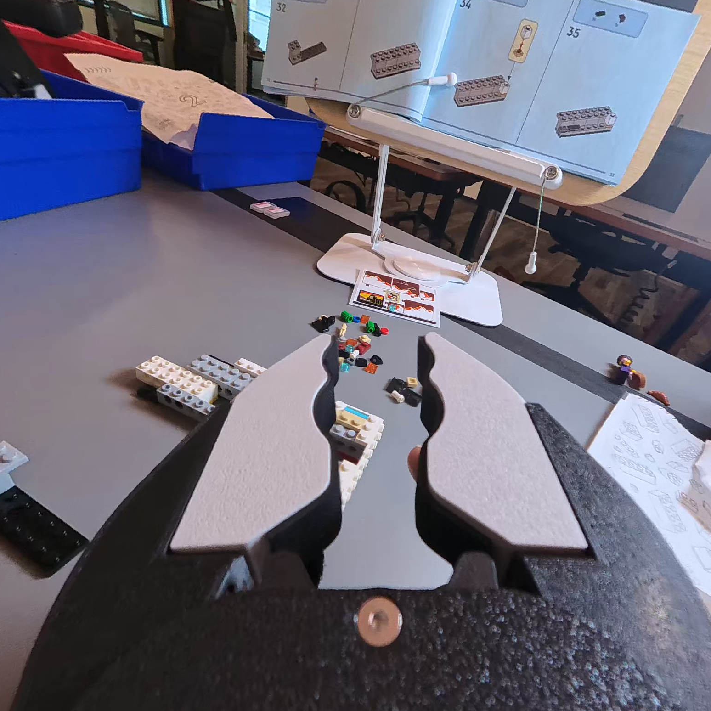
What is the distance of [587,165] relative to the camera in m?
0.316

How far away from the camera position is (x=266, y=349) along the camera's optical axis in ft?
0.993

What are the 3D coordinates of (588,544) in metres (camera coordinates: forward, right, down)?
(0.060, 0.040, 0.032)

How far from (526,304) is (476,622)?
49.4cm

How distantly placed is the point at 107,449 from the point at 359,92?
0.355 m

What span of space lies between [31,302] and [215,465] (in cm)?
30.7

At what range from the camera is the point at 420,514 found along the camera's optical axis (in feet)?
0.245

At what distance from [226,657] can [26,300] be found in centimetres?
34.6

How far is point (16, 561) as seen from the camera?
0.160 metres

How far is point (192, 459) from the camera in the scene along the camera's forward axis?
0.080m

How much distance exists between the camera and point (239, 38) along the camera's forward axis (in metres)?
5.029

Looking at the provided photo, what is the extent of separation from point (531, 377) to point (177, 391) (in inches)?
11.75

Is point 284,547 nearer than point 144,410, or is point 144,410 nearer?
point 284,547

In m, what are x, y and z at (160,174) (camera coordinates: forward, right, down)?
(0.588, -0.293, -0.272)

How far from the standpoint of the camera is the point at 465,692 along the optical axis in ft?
0.137

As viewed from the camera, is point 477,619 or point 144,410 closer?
point 477,619

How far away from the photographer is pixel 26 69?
1.313ft

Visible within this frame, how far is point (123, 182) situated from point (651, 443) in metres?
0.637

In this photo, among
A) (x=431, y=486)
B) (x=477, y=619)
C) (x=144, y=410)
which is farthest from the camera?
(x=144, y=410)

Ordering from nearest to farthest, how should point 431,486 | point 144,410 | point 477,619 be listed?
point 477,619
point 431,486
point 144,410

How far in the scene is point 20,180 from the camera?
379mm

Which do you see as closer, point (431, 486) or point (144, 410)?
point (431, 486)

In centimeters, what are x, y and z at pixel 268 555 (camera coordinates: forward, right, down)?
(6.4, -1.5, 3.5)
